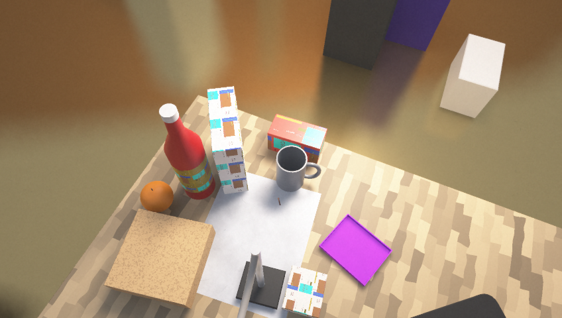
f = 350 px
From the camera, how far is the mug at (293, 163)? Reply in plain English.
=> Relative to the camera, the mug at (293, 163) sits at a depth of 872 mm.
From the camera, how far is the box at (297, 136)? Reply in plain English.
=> Relative to the camera, the box at (297, 136) sits at a depth of 852 mm.
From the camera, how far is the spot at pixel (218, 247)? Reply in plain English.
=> Relative to the camera, the spot at pixel (218, 247) sits at a depth of 790 mm.
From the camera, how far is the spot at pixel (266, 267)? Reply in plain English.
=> Relative to the camera, the spot at pixel (266, 267) sits at a depth of 755 mm.
